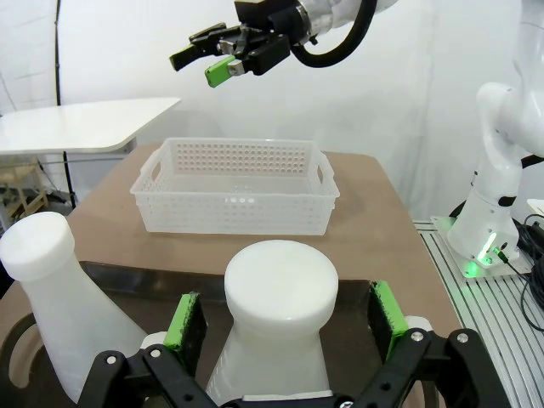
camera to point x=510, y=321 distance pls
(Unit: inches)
19.0 in.
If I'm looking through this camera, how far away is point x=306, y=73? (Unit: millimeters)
Around 1312 mm.
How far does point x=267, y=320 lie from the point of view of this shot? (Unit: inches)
Roughly 4.9 in from the viewpoint.
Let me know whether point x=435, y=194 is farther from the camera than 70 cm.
yep
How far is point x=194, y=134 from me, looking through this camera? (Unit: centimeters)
Its depth is about 142.4 cm.
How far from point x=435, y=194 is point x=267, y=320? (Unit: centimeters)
Around 173.1 cm, point to point.
